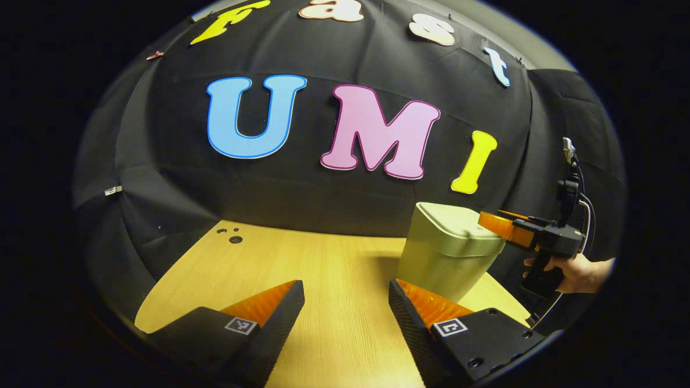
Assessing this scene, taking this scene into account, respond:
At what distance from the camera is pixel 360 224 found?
693 millimetres

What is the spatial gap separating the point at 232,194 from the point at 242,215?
4.38 inches

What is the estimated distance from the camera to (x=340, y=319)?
332mm

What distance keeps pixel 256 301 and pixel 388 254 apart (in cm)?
59.9

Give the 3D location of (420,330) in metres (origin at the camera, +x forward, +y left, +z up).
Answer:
(0.067, -0.041, -0.082)

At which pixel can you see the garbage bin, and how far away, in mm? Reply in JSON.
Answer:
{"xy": [448, 250], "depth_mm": 282}

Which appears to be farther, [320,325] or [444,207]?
[444,207]

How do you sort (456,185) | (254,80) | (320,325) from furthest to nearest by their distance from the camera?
(456,185) → (254,80) → (320,325)

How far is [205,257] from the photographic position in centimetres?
43.8

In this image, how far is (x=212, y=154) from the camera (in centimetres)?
50.9

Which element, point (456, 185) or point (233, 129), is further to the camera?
point (456, 185)

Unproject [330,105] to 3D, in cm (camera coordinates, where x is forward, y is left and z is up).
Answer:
(48.8, 4.1, 29.6)

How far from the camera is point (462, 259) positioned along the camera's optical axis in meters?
0.284

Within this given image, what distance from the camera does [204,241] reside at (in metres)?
0.517

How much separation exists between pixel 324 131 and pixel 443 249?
1.534 feet

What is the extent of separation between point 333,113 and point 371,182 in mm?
280

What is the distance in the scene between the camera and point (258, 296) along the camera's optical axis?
0.101 m

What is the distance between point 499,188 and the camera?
66.2 cm
